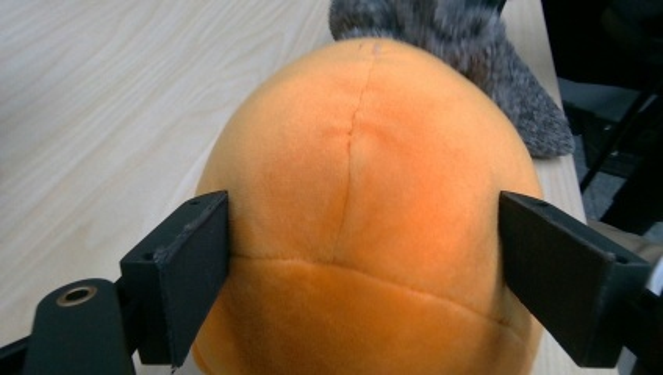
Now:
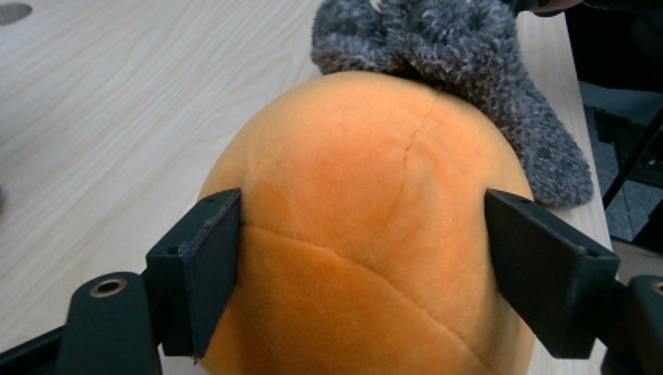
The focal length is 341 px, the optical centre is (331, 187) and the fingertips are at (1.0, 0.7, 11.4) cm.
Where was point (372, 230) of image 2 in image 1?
[378, 162]
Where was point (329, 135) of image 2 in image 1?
[342, 78]
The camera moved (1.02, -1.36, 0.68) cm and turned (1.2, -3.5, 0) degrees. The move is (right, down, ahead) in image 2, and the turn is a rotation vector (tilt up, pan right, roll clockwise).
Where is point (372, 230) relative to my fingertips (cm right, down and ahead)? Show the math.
Match in image 1: (378, 162)
Lens distortion: small
With the camera's turn undone = (378, 162) rotated by (-1.2, 3.5, 0) degrees = (399, 169)
Shift in y = 169 - 230 = -61 px
Pixels from centre = 169 - 187 = -18 px
Depth = (focal length · move down - pixels from centre · move ahead) / shift = (341 · (-1.36) - (-18) · 0.68) / (-61) = (-463.76 - (-12.24)) / (-61) = -451.52 / (-61) = 7.4 cm
Right of the camera = (x - centre x) · depth / focal length = (372 - 331) · 7.4 / 341 = 0.9 cm
Down from the camera = (y - centre y) · depth / focal length = (230 - 187) · 7.4 / 341 = 0.9 cm
Offset = (right, down, depth) - fingertips = (0.9, 0.9, 7.4) - (1.0, 0.7, 11.4) = (-0.1, 0.2, -4.0) cm
Between the fingers? maybe
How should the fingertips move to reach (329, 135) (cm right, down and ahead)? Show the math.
Match in image 1: (342, 78)
Lens distortion: small
With the camera's turn undone = (342, 78) rotated by (-1.2, 3.5, 0) degrees = (363, 85)
Shift in y = 85 - 135 = -50 px
Pixels from centre = 85 - 187 = -102 px
Depth = (focal length · move down - pixels from centre · move ahead) / shift = (341 · (-1.36) - (-102) · 0.68) / (-50) = (-463.76 - (-69.36)) / (-50) = -394.4 / (-50) = 7.9 cm
Right of the camera = (x - centre x) · depth / focal length = (329 - 331) · 7.9 / 341 = 0.0 cm
Down from the camera = (y - centre y) · depth / focal length = (135 - 187) · 7.9 / 341 = -1.2 cm
Offset = (right, down, depth) - fingertips = (0.0, -1.2, 7.9) - (1.0, 0.7, 11.4) = (-1.0, -1.9, -3.5) cm
Between the fingers? no
